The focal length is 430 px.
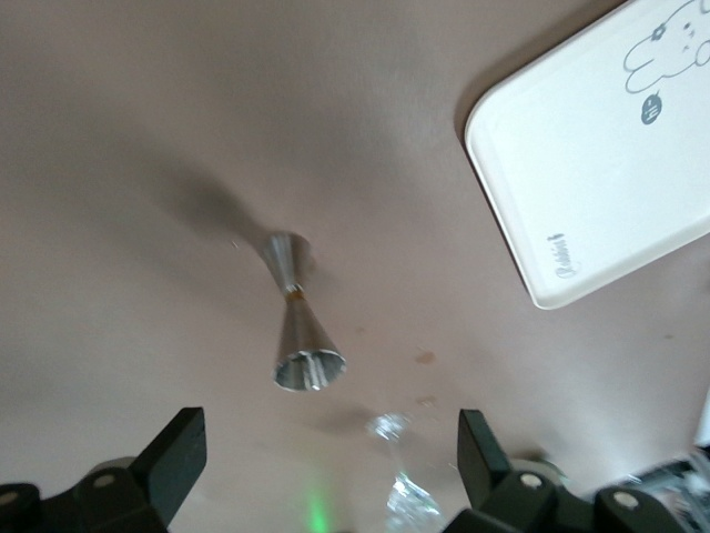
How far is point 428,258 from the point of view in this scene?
403 millimetres

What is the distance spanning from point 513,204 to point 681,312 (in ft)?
1.433

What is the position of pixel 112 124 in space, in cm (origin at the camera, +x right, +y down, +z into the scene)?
(-14.5, -8.6, 25.1)

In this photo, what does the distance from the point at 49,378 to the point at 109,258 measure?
173mm

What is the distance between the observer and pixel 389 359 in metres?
0.524

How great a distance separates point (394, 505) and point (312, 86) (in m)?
0.531

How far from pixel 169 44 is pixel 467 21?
6.74 inches

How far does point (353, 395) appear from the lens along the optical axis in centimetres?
57.0

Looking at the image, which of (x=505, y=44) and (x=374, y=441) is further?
(x=374, y=441)

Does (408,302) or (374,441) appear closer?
(408,302)

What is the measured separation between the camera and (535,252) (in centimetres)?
43.1

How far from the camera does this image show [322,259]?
37.2cm

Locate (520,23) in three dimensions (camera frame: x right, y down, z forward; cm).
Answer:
(10.1, -15.3, 26.4)

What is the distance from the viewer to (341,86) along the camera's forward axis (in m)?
0.266

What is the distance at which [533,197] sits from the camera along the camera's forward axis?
14.69 inches

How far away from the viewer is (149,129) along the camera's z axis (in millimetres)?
258

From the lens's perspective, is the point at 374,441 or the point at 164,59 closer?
the point at 164,59
